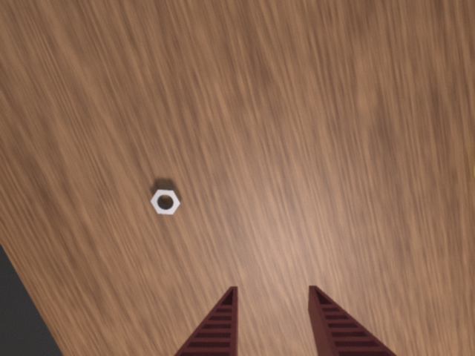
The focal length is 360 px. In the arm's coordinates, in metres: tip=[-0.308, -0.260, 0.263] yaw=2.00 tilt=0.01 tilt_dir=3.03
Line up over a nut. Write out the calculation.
Nut: at (165, 207)
Where the gripper would land: (254, 152)
Offset right in the picture ≈ -0.092 m
Offset up in the picture ≈ -0.054 m
Picture right, in the arm's axes = (cos(yaw), sin(yaw)) = (cos(2.00), sin(2.00)) = (-0.416, 0.909)
Picture up, in the arm's axes = (-sin(yaw), cos(yaw)) = (-0.909, -0.416)
Move = offset right · picture right + offset up · picture up = -0.092 · (-0.416, 0.909) + (-0.054) · (-0.909, -0.416) = (0.087, -0.061) m
New position = tip + move = (-0.308, -0.260) + (0.087, -0.061) = (-0.221, -0.321) m
Distance to move = √(0.087² + (-0.061)²) = 0.106 m
Lined up before the move (within 0.02 m)? 0.106 ≥ 0.02, so no
